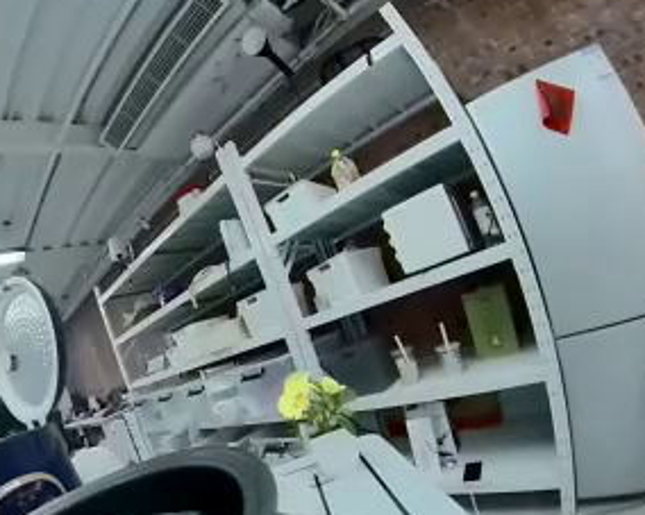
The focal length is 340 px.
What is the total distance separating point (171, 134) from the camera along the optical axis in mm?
2215

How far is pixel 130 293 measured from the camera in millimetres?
2742

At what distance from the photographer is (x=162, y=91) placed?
1838 mm

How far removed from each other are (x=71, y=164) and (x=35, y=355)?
2.548m

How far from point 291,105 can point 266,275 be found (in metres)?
1.230

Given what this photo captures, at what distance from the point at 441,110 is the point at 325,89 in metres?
0.693

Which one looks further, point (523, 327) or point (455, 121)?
point (523, 327)

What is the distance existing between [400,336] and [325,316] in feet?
2.117

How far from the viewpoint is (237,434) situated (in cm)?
185.6

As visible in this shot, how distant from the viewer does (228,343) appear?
5.879 feet

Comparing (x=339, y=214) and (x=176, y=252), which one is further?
(x=176, y=252)

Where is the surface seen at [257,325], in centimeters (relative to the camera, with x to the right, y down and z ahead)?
(-32.8, 34.7, 173.5)

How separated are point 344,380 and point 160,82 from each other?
6.153 feet

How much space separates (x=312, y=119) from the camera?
152.1 cm

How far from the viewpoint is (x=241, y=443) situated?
1.705 metres

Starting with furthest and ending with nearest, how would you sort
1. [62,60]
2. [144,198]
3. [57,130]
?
[144,198], [57,130], [62,60]

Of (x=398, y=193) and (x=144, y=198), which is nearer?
(x=398, y=193)

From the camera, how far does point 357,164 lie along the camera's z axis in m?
2.031

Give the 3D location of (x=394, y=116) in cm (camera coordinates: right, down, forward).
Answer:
(37.9, -72.9, 184.2)

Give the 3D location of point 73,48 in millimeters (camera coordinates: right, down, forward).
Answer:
(-1244, -1243, 1523)

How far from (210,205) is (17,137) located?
4.371 ft

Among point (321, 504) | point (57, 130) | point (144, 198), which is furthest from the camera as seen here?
point (144, 198)

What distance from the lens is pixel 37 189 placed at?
2.278m
